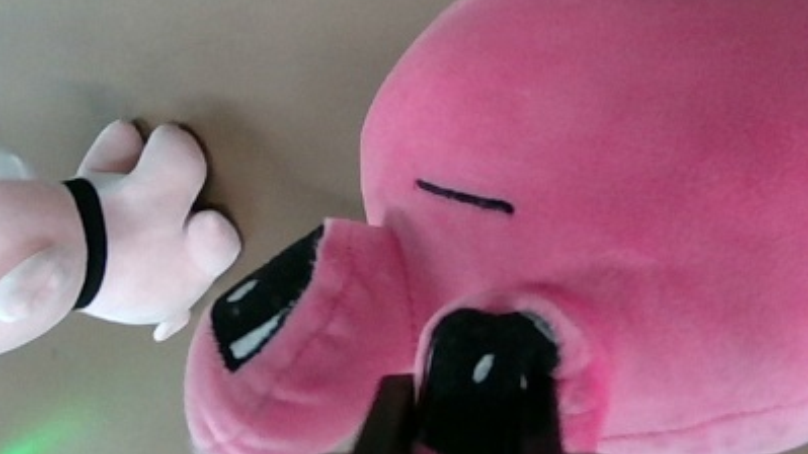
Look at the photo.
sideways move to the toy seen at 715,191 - 57 millimetres right
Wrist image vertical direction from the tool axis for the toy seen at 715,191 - up
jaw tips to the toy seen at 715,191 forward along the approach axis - 21 millimetres
